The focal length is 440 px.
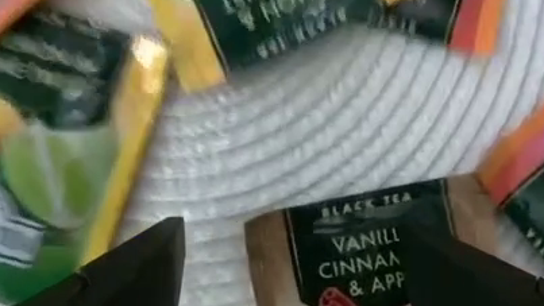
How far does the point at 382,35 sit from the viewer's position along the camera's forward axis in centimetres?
11.9

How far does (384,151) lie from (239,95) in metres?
0.04

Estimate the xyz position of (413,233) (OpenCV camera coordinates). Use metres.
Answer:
(0.033, 0.019, 0.101)

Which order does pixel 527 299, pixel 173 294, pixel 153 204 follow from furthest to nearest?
pixel 153 204, pixel 173 294, pixel 527 299

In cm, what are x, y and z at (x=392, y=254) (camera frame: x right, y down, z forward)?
(3.2, 2.7, 11.5)

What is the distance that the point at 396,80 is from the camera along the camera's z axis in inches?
4.67

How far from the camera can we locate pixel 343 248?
0.376 ft

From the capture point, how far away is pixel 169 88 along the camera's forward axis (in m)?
0.12

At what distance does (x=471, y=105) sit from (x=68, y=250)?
0.375 feet

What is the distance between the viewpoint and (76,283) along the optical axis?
6.7 centimetres

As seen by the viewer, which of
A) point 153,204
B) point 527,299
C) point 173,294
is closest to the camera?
point 527,299

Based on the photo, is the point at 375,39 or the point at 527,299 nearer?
the point at 527,299

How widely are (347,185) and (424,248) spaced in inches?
1.13

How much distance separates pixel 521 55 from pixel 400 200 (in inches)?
2.08

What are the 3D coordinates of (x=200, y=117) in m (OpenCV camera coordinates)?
(-0.019, -0.009, 0.116)

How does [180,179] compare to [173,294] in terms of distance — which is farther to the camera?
[180,179]

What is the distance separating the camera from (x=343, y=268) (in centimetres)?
11.4

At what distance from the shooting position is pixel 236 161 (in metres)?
0.12

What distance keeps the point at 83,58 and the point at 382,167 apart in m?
0.09

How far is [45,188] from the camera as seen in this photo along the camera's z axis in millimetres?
112

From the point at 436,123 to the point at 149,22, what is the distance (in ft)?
0.27

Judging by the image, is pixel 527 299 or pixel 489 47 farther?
pixel 489 47

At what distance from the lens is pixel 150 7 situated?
117mm
